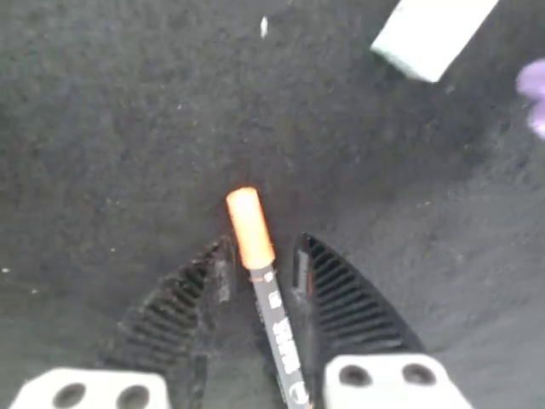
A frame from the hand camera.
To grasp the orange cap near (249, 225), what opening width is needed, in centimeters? 1.1
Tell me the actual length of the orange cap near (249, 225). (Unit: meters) 0.028
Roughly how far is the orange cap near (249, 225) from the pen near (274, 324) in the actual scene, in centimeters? 3.8
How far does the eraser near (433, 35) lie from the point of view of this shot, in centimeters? 9.8
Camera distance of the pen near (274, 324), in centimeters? 13.6
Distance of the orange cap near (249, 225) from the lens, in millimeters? 125
